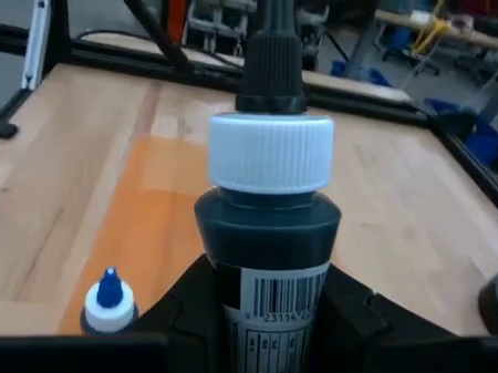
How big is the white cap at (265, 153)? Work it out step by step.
Physical size ~ 2.6 cm
Endpoints: (210, 152), (330, 156)
Apparent size = sqrt((330 - 210)**2 + (156 - 152)**2) = 120 px
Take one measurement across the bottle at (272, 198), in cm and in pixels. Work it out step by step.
Physical size ~ 2.9 cm
Endpoints: (195, 205), (322, 195)
Apparent size = sqrt((322 - 195)**2 + (205 - 195)**2) = 127 px
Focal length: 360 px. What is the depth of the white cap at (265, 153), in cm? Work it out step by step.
Distance = focal length * physical size / apparent size = 360 * 2.6 / 120 = 7.8 cm
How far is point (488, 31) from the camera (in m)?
2.20
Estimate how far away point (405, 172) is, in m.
0.57
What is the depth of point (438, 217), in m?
0.50
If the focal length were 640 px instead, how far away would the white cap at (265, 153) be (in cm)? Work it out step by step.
Distance = focal length * physical size / apparent size = 640 * 2.6 / 120 = 13.9 cm
